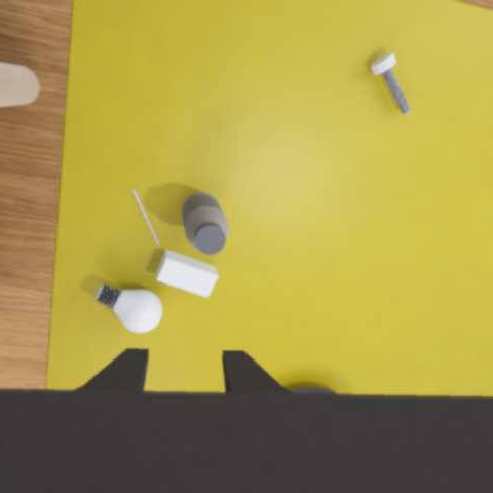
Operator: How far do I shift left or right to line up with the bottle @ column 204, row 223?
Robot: Maybe 1.5 cm to the right.
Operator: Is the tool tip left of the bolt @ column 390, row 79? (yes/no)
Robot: Yes
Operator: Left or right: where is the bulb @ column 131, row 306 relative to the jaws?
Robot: I'd say left.
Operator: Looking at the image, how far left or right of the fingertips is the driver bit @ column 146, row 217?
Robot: 5.2 cm to the left, more or less.
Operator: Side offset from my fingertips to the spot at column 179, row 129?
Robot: Roughly 1.1 cm to the left.
